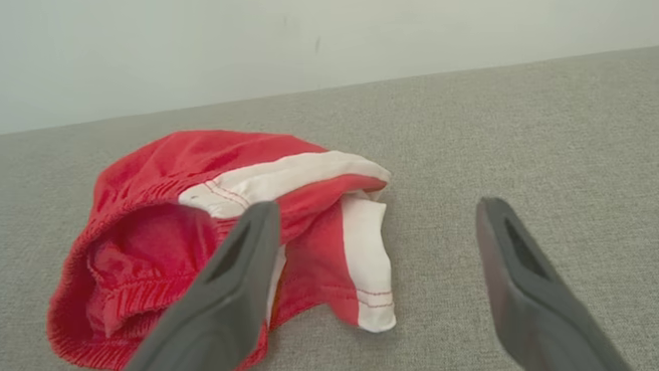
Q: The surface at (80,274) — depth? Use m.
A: roughly 0.240m
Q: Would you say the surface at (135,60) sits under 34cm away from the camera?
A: no
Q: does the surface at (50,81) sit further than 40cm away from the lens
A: yes
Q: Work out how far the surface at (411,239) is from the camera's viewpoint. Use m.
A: roughly 0.274m
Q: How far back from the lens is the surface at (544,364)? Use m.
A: roughly 0.072m
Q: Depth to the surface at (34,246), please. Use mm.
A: roughly 355mm
